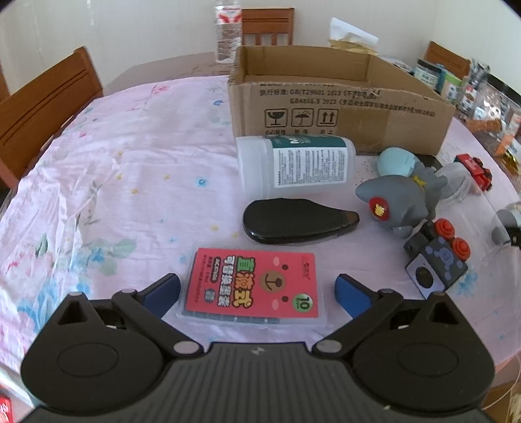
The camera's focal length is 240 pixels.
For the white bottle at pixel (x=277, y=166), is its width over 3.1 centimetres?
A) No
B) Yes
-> B
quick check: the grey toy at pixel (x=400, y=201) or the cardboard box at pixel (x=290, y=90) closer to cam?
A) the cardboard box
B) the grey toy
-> B
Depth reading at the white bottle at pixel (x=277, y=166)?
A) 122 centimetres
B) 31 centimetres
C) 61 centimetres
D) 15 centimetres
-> D
